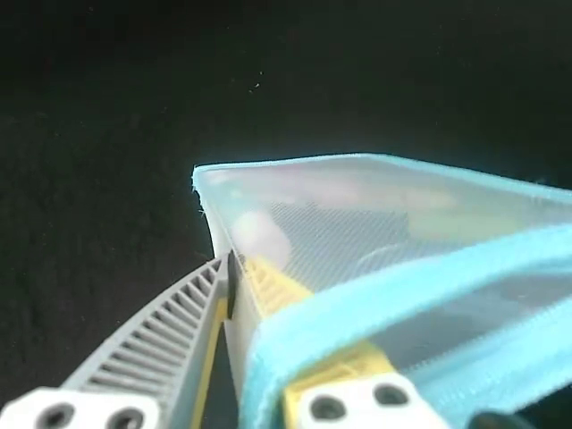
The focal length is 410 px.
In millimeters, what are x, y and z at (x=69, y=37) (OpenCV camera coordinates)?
(-185, -153, 365)

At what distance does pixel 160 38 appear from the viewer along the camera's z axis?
362 mm

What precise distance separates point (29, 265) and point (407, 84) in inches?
12.63

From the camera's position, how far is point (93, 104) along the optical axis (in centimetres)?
33.8

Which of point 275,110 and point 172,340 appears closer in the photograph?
point 172,340

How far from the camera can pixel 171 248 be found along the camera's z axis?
0.287 m

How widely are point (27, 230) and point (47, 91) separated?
4.89 inches

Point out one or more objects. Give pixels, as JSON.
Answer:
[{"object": "pouch", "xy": [357, 232]}]

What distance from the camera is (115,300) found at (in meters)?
0.274

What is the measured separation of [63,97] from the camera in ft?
1.119

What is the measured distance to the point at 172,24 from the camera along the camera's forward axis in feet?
1.209

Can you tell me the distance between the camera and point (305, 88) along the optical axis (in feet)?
1.112

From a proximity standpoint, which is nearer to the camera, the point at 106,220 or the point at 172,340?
the point at 172,340

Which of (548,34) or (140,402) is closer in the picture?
(140,402)

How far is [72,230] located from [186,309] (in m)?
0.227

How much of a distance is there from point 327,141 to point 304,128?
22 mm

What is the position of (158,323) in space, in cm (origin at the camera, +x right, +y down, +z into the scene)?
(-2.8, 2.7, 9.7)

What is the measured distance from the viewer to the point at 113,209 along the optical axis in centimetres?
30.1
